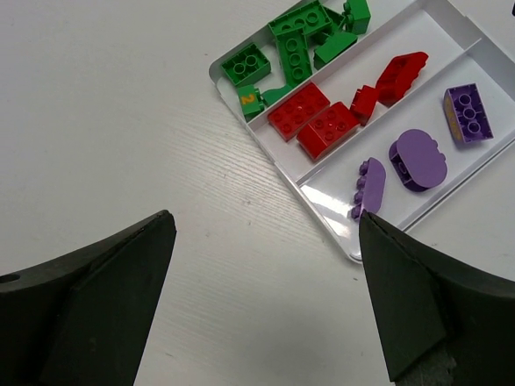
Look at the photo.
the green lego @ (248,66) approach depth from the gripper tips ... 26cm
the glossy green rectangular plastic brick @ (311,17) side relative to gripper (left/right) ... right
the white thin-walled plastic tray @ (414,19) depth from viewpoint ... 41cm
